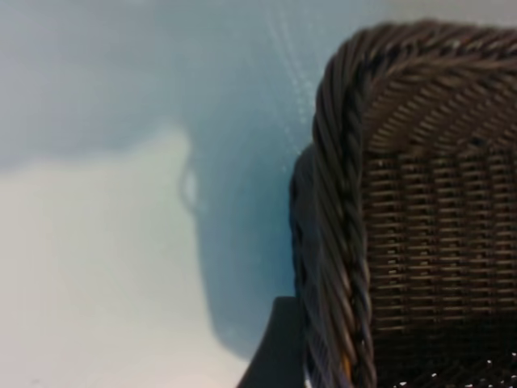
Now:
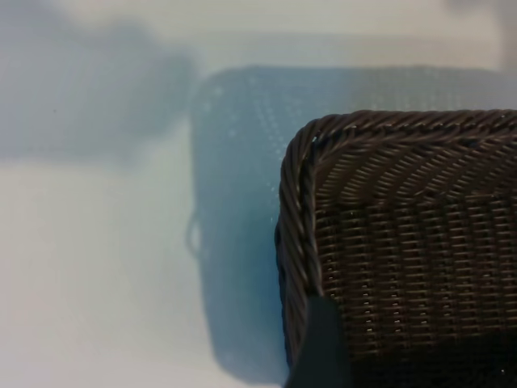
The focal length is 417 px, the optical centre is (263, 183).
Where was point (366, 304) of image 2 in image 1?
[392, 273]
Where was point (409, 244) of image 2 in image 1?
[446, 203]
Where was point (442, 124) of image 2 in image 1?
out of view
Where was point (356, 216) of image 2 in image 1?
[387, 167]
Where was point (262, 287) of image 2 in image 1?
[269, 250]
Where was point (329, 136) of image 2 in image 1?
[383, 53]
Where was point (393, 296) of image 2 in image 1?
[424, 264]
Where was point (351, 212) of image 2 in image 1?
[380, 162]
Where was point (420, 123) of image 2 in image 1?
[496, 44]
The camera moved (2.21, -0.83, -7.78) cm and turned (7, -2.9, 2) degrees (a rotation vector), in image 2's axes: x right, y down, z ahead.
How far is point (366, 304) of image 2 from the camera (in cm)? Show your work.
In image 1: (392, 273)
Lens distortion: small
With the camera's turn undone = (392, 273) rotated by (-7, 2.9, -2) degrees = (425, 325)
Shift in x = 425 − 366 = 59 px
Pixels from centre = 425 − 263 = 162 px
Depth = (focal length × move right − pixels from centre × move ahead) ÷ shift = (417 × 2.21 − 162 × (-7.78)) ÷ 59 = (921.57 − (-1260.36)) ÷ 59 = 2181.93 ÷ 59 = 37.0 cm
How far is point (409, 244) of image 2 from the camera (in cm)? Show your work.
In image 1: (446, 203)
Lens distortion: small
With the camera's turn undone = (446, 203) rotated by (-7, 2.9, -2) degrees = (476, 249)
Shift in x = 476 − 409 = 67 px
Pixels from centre = 476 − 263 = 213 px
Depth = (focal length × move right − pixels from centre × move ahead) ÷ shift = (417 × 2.21 − 213 × (-7.78)) ÷ 67 = (921.57 − (-1657.14)) ÷ 67 = 2578.71 ÷ 67 = 38.5 cm
